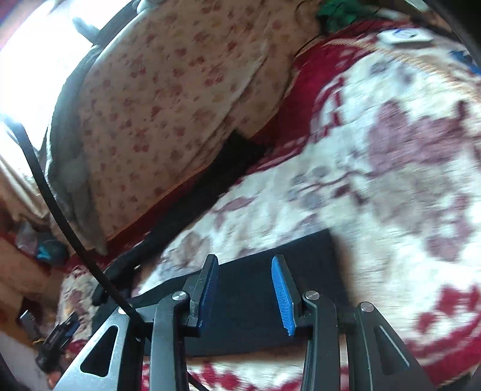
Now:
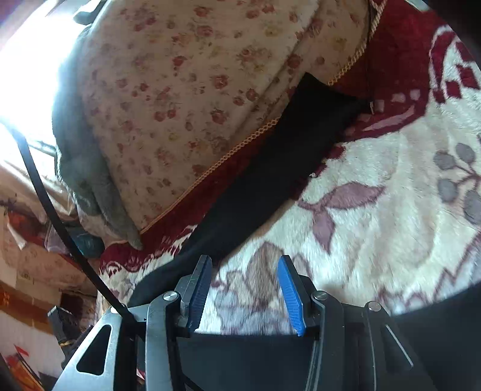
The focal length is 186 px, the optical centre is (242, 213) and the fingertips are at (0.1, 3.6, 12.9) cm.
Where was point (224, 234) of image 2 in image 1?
[168, 229]
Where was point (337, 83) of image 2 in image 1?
[253, 136]
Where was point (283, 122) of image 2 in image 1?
[215, 163]
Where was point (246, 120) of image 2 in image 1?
[192, 160]
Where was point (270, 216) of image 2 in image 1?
[195, 218]
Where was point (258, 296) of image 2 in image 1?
[184, 259]
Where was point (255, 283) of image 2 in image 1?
[182, 253]
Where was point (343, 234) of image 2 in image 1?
[228, 223]
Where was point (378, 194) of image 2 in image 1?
[250, 201]
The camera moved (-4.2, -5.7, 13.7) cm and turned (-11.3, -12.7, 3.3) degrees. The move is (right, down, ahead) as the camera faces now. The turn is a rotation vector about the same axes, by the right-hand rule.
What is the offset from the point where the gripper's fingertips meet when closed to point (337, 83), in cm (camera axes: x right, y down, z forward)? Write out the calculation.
Match in image 1: (253, 136)
Lens distortion: too large to triangulate
Depth by eye ≈ 19.1 cm
Right of the camera ≈ 13.6 cm
Down from the camera ≈ -18.7 cm
From the fingertips = (right, down, depth) − fingertips = (13.6, -18.7, 19.1) − (0.1, 3.6, 12.9) = (13.5, -22.3, 6.2) cm
Between the fingers? no
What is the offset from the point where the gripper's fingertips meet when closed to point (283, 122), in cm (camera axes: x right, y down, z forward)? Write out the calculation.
Match in image 1: (215, 163)
Lens distortion: too large to triangulate
Depth by eye ≈ 23.5 cm
Right of the camera ≈ 5.8 cm
Down from the camera ≈ -12.8 cm
From the fingertips = (right, down, depth) − fingertips = (5.8, -12.8, 23.5) − (0.1, 3.6, 12.9) = (5.7, -16.4, 10.6) cm
Between the fingers? no
